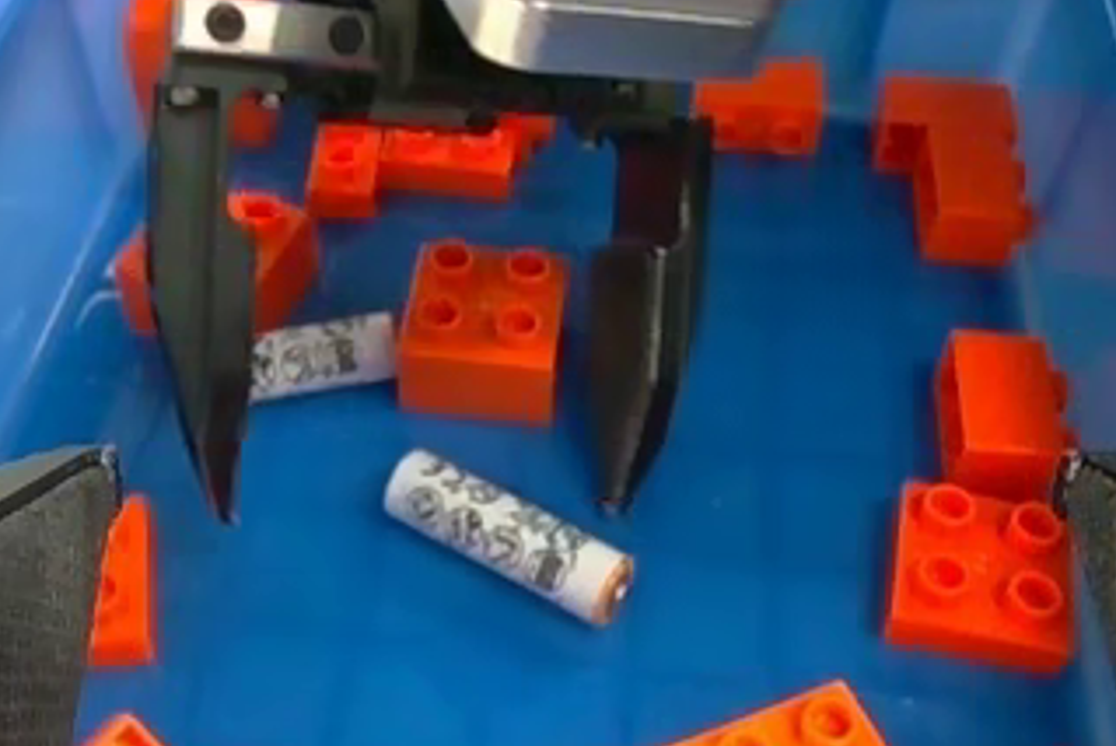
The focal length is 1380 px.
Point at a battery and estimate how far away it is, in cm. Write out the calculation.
Position in the image: (439, 499)
Edge pixels: (392, 473), (623, 597)
Size in pixels = sqrt((623 - 392)^2 + (597 - 473)^2) = 262 px
Actual size ≈ 4.6 cm
Depth = focal length * actual size / size in pixels = 1380 * 4.6 / 262 = 24.2 cm
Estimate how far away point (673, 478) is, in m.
0.254
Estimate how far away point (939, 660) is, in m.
0.229
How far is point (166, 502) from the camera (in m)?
0.252
